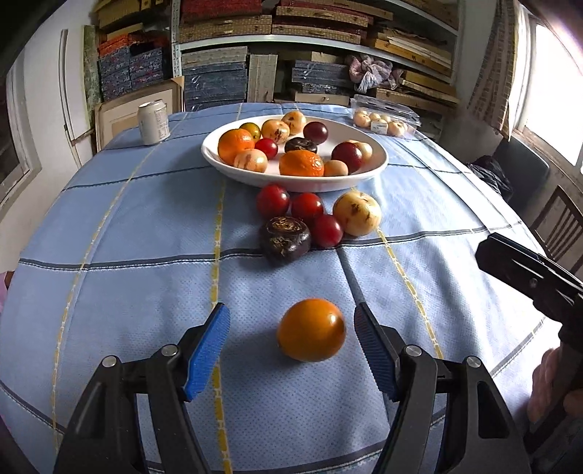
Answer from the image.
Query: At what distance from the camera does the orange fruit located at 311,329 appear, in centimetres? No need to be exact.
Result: 11
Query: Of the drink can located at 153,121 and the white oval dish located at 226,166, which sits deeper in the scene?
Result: drink can
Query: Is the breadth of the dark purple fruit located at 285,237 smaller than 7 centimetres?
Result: yes
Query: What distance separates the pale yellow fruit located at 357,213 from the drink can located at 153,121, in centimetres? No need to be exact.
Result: 42
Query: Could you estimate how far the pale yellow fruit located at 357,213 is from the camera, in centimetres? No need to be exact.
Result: 18
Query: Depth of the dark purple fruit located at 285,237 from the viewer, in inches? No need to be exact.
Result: 7
